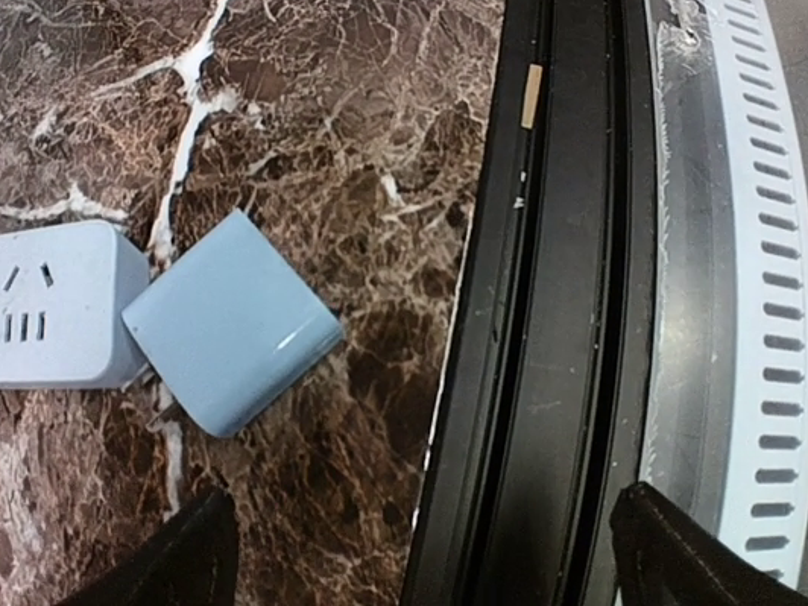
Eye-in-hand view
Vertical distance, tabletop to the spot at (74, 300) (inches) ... 1.1
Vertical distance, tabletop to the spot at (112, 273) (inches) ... 1.1
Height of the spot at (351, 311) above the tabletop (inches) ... 0.0
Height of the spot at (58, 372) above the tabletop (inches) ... 1.1
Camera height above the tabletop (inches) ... 5.6
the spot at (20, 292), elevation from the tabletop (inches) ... 1.1
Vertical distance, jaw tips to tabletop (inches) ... 1.4
